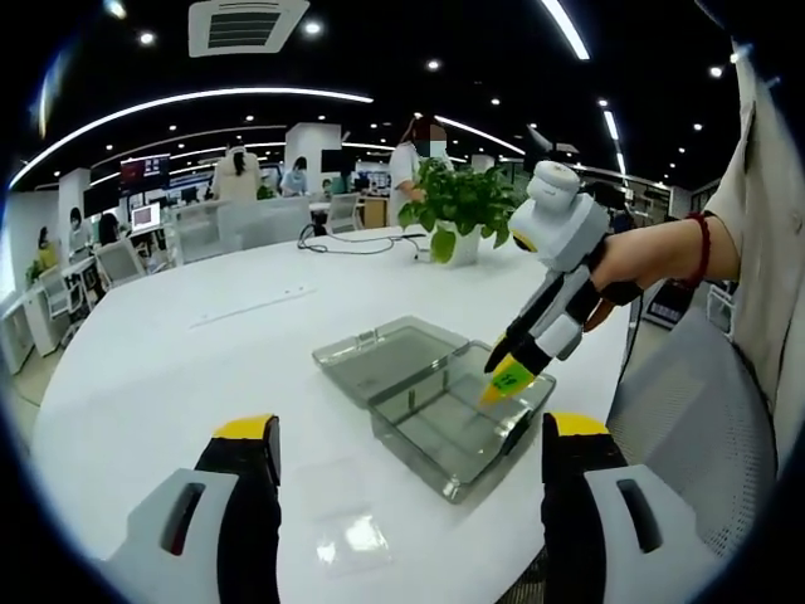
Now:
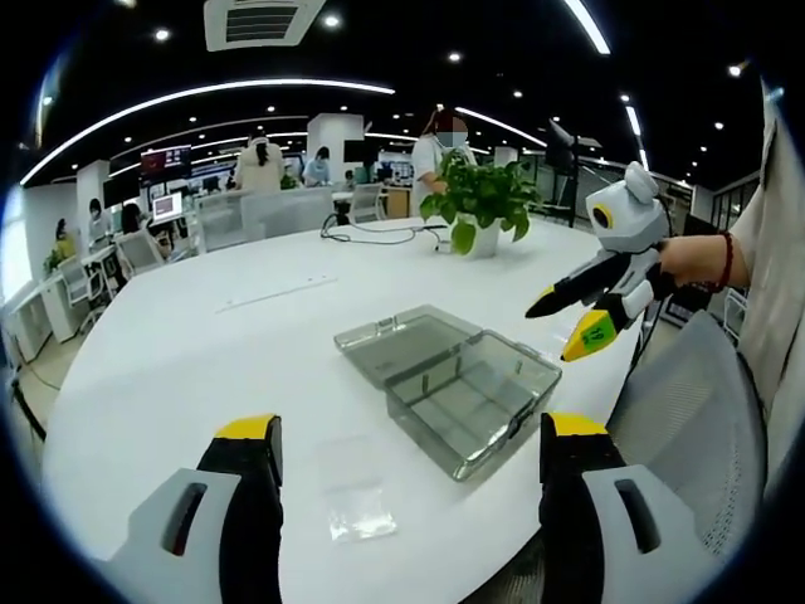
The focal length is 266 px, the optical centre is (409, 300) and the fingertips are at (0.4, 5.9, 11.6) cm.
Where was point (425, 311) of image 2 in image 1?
[407, 322]
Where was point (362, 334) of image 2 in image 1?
[342, 348]
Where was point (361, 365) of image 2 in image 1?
[342, 382]
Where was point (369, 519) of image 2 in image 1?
[363, 548]
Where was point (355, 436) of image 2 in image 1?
[340, 459]
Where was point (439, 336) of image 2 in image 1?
[423, 349]
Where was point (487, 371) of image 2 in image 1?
[476, 384]
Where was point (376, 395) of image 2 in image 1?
[360, 415]
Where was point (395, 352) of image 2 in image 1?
[377, 368]
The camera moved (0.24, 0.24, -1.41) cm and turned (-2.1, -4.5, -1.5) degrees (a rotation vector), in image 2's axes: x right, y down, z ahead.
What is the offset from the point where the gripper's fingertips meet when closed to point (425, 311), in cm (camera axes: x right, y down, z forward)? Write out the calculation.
In image 1: (407, 322)
Lens distortion: small
With the camera's turn undone = (407, 322) rotated by (2.1, 4.5, 1.5) degrees = (427, 312)
Disparity in x = 427 - 425 = 2 px, too small to triangulate
Depth by eye ≈ 34.2 cm
Right of the camera = (x - centre x) · depth / focal length = (425 - 409) · 34.2 / 266 = 2.1 cm
Down from the camera = (y - centre y) · depth / focal length = (311 - 300) · 34.2 / 266 = 1.4 cm
From the fingertips = (right, down, depth) - fingertips = (2.1, 1.4, 34.2) - (0.4, 5.9, 11.6) = (1.7, -4.5, 22.6) cm
If I closed now, would that point be between the fingertips? no
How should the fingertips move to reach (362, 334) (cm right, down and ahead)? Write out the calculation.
In image 1: (342, 348)
Lens distortion: small
With the camera's turn undone = (342, 348) rotated by (2.1, 4.5, 1.5) degrees = (363, 336)
Disparity in y = 336 - 334 = 2 px, too small to triangulate
Depth by eye ≈ 28.2 cm
Right of the camera = (x - centre x) · depth / focal length = (362 - 409) · 28.2 / 266 = -5.0 cm
Down from the camera = (y - centre y) · depth / focal length = (334 - 300) · 28.2 / 266 = 3.6 cm
From the fingertips = (right, down, depth) - fingertips = (-5.0, 3.6, 28.2) - (0.4, 5.9, 11.6) = (-5.4, -2.3, 16.6) cm
If I closed now, would that point be between the fingertips? no
